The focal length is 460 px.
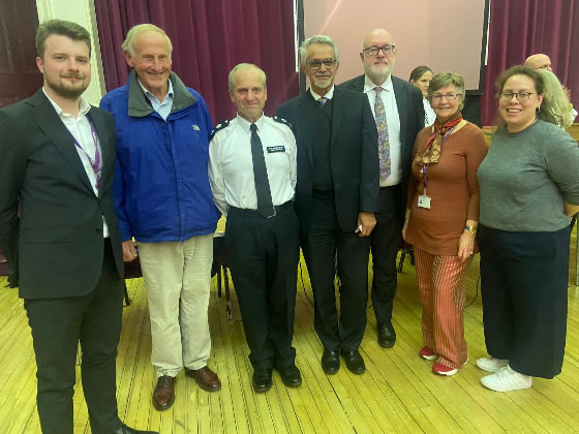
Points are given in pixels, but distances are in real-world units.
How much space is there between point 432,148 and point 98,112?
1514 mm

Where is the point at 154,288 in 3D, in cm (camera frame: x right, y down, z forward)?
(-66, 35, 227)

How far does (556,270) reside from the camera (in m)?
2.06

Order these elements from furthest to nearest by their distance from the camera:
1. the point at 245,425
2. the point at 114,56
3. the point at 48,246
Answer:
the point at 114,56 → the point at 245,425 → the point at 48,246

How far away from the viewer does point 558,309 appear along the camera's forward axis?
2118 mm

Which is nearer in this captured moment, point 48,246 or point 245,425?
point 48,246

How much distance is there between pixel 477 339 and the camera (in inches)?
112

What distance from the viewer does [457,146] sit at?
2.19 metres

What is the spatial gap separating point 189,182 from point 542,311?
5.71ft

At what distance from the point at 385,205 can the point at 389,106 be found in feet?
1.76

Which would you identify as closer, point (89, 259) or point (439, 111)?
point (89, 259)

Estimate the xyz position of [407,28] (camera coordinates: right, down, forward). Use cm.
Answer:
(133, -212, 515)

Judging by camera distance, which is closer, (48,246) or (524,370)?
(48,246)

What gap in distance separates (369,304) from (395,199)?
112cm

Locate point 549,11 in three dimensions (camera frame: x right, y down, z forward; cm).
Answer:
(309, -243, 539)

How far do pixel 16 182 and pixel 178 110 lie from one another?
0.76m

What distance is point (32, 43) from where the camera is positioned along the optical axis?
4.61m

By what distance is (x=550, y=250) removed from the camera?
2022 millimetres

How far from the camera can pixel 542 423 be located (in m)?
2.09

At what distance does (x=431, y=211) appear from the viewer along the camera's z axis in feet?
7.58

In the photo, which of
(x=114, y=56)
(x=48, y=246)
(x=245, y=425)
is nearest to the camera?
(x=48, y=246)

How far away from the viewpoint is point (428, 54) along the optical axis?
5.27 m

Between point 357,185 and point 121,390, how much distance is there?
1672 mm
